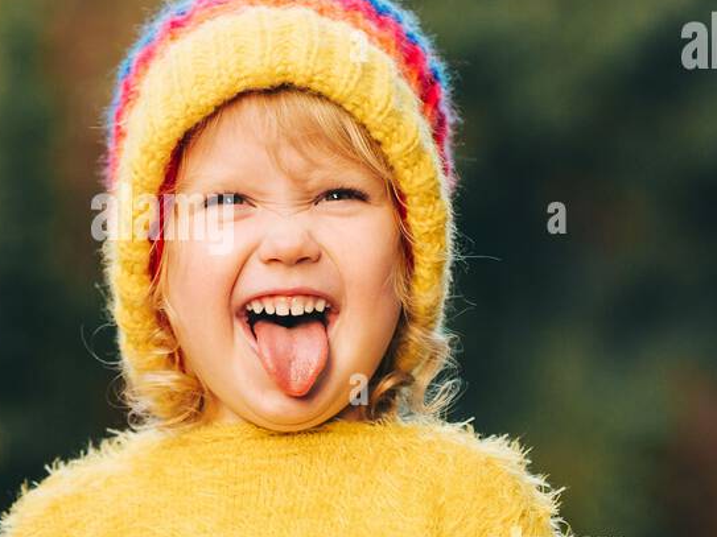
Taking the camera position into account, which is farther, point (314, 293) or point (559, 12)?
point (559, 12)

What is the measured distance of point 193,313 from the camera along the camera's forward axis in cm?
237

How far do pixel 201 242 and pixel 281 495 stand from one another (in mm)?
324

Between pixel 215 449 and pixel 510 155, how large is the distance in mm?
17020

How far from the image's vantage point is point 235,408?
94.3 inches

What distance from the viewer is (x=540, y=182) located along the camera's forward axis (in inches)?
795

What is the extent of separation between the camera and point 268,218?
234cm

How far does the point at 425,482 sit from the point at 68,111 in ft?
52.1

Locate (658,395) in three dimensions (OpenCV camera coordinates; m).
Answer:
(3.06, 1.30, 20.23)

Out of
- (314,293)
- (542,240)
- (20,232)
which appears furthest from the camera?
(542,240)

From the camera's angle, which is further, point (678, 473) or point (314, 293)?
point (678, 473)

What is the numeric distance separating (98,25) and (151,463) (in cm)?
1661

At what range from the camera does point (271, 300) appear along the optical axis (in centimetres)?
233

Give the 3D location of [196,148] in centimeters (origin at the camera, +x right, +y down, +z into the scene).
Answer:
(-20, -15, 240)

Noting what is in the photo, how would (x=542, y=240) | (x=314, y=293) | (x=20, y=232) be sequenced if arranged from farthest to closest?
1. (x=542, y=240)
2. (x=20, y=232)
3. (x=314, y=293)

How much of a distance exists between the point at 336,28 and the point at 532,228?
1804cm

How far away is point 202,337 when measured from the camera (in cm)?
237

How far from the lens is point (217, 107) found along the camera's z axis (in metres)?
2.39

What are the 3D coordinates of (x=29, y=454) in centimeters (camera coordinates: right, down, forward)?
(-293, 166, 1706)

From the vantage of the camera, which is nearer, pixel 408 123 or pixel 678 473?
pixel 408 123

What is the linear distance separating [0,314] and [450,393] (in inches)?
582

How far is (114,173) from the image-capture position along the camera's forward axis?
2.54 metres

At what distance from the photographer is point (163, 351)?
8.09 feet
